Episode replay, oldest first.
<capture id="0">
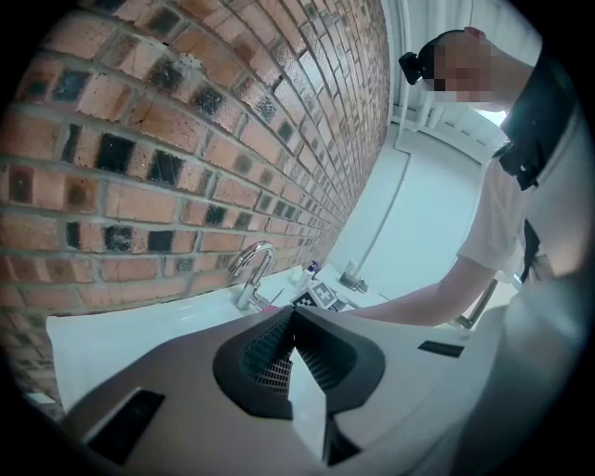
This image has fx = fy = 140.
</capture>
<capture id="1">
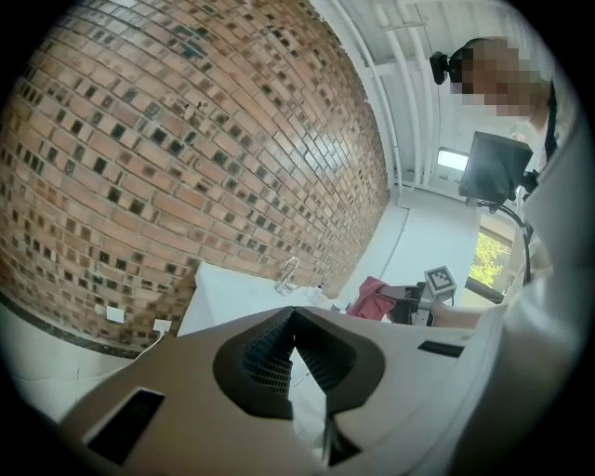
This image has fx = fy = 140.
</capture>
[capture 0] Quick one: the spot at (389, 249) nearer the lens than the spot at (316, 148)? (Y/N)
N
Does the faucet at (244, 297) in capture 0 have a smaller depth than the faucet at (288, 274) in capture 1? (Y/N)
Y
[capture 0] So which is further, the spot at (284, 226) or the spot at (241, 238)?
the spot at (284, 226)
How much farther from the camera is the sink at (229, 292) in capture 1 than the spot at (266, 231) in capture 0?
11.5cm
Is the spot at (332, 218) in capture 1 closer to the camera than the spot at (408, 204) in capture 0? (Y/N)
Y
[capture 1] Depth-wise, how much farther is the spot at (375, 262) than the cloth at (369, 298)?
147.2cm
